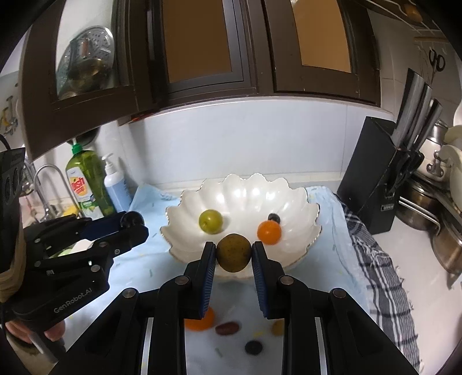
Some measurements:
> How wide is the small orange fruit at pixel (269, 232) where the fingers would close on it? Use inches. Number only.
1.7
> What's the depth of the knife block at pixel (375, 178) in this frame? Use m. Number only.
0.251
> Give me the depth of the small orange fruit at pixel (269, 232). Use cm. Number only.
30.1
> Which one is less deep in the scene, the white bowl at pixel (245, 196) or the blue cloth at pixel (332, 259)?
blue cloth
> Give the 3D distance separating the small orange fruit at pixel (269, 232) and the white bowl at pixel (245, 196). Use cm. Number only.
13.8
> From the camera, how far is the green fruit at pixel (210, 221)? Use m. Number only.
0.333
